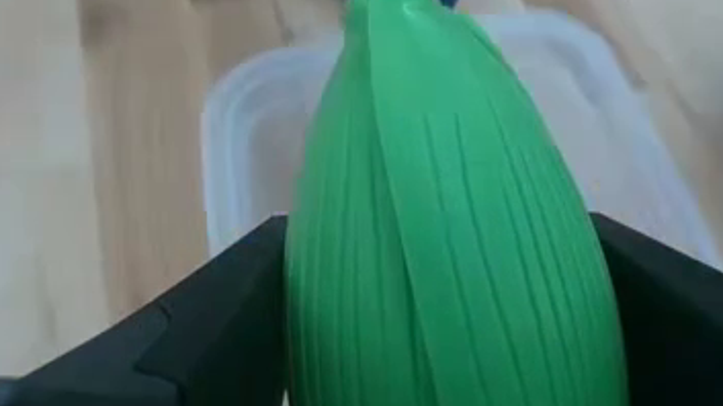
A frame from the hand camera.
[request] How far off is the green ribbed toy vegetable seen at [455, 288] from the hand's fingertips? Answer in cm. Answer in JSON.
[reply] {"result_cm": 4}
